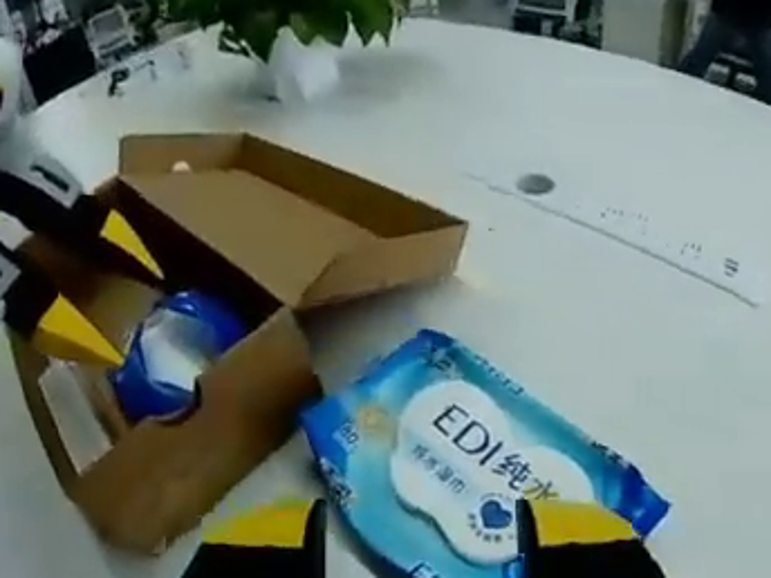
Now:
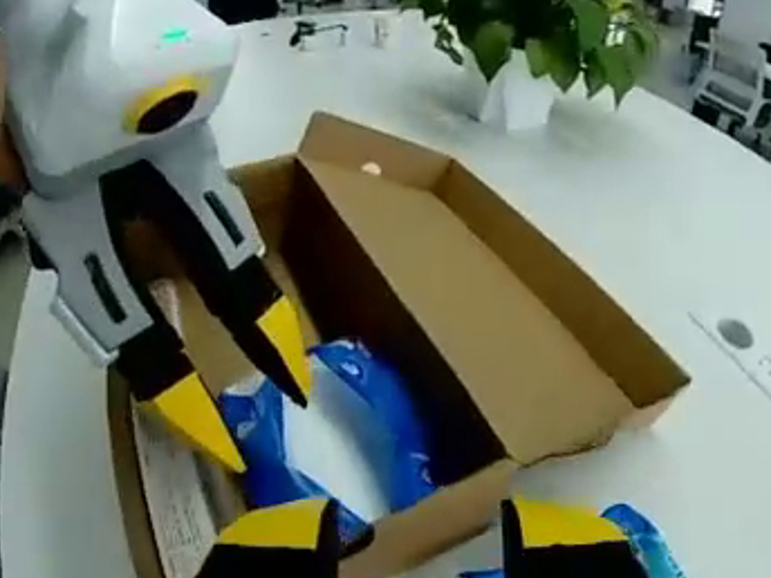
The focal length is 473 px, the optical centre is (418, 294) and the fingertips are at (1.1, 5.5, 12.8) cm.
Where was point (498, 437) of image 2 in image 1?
[278, 298]
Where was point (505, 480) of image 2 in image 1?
[288, 321]
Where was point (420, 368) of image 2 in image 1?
[229, 283]
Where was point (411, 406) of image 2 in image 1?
[233, 315]
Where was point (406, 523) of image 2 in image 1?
[225, 374]
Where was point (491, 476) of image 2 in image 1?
[275, 320]
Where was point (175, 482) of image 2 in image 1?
[79, 420]
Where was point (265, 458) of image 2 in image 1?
[136, 382]
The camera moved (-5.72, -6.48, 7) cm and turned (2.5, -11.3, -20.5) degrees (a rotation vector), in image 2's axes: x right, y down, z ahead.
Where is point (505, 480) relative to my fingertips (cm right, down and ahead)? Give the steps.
Same point in image 1: (288, 321)
Lens distortion: too large to triangulate
Depth by eye ~ 18.2 cm
Right of the camera ~ 3.6 cm
Down from the camera ~ 7.7 cm
Offset = (right, down, depth) - fingertips = (3.6, 7.7, 18.2) - (1.1, 5.5, 12.8) = (2.5, 2.2, 5.4) cm
Would the fingertips close on that exact spot? no
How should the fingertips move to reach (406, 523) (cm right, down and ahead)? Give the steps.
Same point in image 1: (225, 374)
Lens distortion: too large to triangulate
Depth by eye ~ 16.1 cm
Right of the camera ~ -0.4 cm
Down from the camera ~ 8.5 cm
Offset = (right, down, depth) - fingertips = (-0.4, 8.5, 16.1) - (1.1, 5.5, 12.8) = (-1.5, 3.0, 3.3) cm
Would the fingertips close on that exact spot? no
